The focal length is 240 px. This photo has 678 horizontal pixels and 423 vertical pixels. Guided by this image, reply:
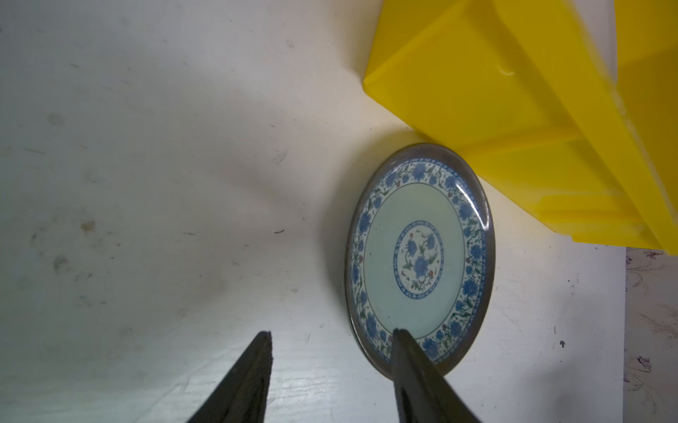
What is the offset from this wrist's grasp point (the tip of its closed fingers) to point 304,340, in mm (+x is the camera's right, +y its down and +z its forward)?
(-16, 18, 39)

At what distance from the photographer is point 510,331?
24.3 centimetres

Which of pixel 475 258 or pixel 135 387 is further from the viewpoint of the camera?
pixel 475 258

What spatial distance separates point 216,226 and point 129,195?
34 millimetres

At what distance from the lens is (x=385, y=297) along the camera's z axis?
15.8cm

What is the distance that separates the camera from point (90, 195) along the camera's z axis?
0.090 m

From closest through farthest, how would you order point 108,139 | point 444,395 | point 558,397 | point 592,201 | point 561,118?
point 444,395 < point 108,139 < point 561,118 < point 592,201 < point 558,397

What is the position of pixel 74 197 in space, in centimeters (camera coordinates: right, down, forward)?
(-9.7, -0.4, 8.8)

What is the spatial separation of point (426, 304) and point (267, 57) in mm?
184

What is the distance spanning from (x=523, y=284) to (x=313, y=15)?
0.309m

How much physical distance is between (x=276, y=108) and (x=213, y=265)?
0.080m

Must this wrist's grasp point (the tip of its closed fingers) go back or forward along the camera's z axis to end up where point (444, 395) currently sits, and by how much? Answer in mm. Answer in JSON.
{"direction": "back", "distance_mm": 32}

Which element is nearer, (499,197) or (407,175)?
(407,175)

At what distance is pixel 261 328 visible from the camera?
121 millimetres

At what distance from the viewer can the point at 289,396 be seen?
12.8 cm

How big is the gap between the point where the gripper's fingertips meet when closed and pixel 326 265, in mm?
49

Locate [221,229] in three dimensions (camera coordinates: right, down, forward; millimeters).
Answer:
(-54, 9, 112)

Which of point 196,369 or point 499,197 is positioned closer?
point 196,369

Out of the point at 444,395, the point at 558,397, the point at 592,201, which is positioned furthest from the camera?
the point at 558,397

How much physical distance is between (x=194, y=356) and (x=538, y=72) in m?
0.191

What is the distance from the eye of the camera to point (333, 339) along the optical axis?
0.466 ft

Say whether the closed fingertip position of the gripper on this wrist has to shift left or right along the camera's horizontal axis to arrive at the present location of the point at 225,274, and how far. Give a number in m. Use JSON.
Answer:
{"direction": "left", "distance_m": 0.051}

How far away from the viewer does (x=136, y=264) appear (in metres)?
0.096

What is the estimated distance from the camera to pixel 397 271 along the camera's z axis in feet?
0.538

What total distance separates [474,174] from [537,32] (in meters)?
0.111

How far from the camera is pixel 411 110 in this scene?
15.6 cm

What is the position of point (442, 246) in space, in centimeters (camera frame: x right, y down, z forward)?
(8.6, 2.8, 18.8)
